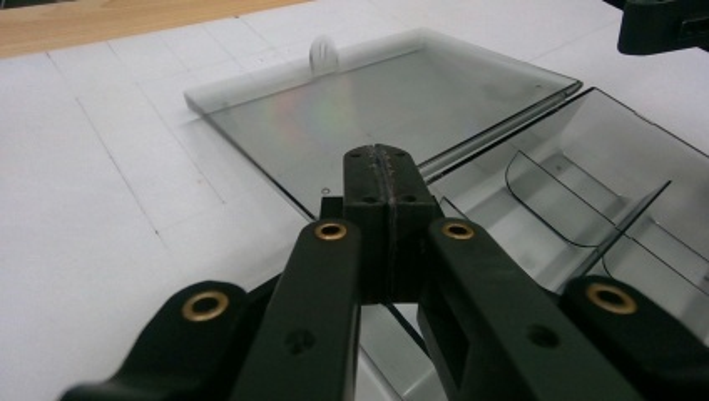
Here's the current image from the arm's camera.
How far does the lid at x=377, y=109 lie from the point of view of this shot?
228 millimetres
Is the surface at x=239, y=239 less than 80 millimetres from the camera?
no
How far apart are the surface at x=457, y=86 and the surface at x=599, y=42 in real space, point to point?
206 millimetres
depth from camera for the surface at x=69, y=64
209 millimetres
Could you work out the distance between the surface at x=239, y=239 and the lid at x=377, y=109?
121 millimetres
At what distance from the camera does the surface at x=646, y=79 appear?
322 millimetres
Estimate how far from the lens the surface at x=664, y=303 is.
173 millimetres
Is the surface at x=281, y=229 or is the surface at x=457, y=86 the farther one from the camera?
the surface at x=457, y=86
